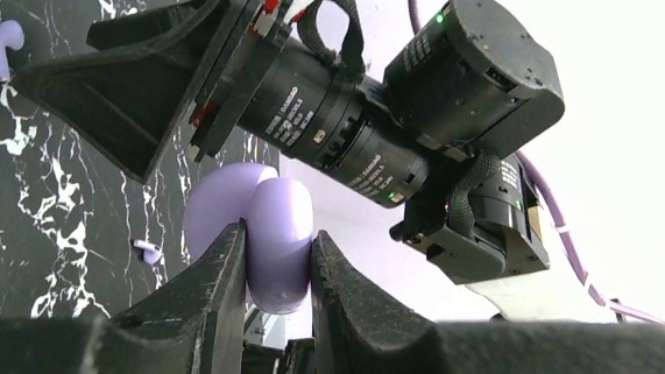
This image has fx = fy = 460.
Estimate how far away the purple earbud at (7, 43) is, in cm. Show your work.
True size ≈ 3.4 cm
Opposite edges: (3, 82), (10, 19)
Size in the image = √((10 - 3)² + (82 - 19)²) = 63 px
Depth = focal length × true size / size in the image = 460 × 3.4 / 63 = 24.8 cm
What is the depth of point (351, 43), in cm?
21.5
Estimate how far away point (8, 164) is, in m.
0.26
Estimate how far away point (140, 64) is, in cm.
20.7
